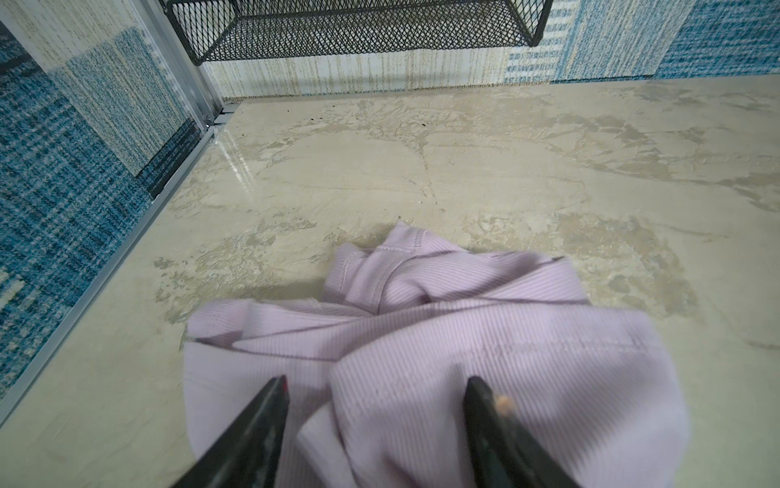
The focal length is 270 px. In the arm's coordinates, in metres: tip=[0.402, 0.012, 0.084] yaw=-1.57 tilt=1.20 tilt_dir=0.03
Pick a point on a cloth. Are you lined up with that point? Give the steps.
Cloth: pixel (429, 314)
Spot straight below the gripper: (382, 431)
Gap right in the picture ≈ 0.023 m
Gap up in the picture ≈ 0.027 m
Picture right, in the arm's axes = (cos(yaw), sin(yaw)) = (cos(-1.57), sin(-1.57)) = (0.001, -1.000)
Picture up, in the arm's axes = (-sin(yaw), cos(yaw)) = (1.000, 0.001)
Move = gap right * picture right + gap up * picture up = 0.023 * (0.001, -1.000) + 0.027 * (1.000, 0.001) = (0.027, -0.023) m
New position = tip + move = (0.402, 0.012) + (0.027, -0.023) = (0.429, -0.011) m
Length of the move = sqrt(0.027^2 + (-0.023)^2) = 0.035 m
Lined up (within 0.02 m)? 0.035 >= 0.02, so no
